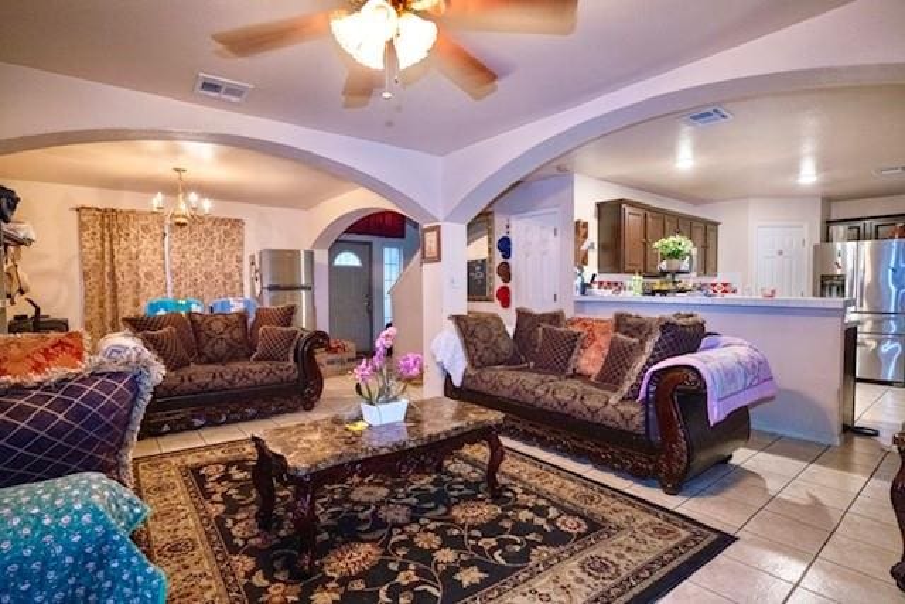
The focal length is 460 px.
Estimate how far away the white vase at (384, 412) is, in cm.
242.6
